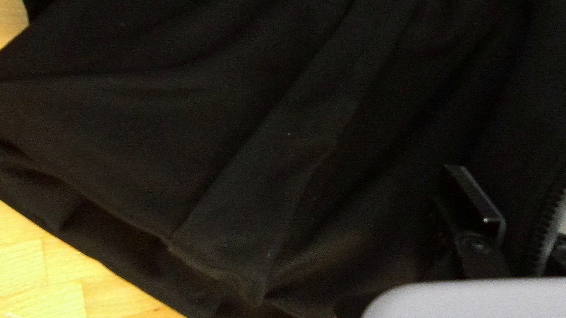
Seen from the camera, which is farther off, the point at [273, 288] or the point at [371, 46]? point at [371, 46]
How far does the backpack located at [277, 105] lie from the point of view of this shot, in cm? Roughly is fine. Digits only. 20
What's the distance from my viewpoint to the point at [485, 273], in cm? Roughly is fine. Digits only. 10
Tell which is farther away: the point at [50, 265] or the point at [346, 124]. point at [50, 265]
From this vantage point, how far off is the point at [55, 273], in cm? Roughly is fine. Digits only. 24
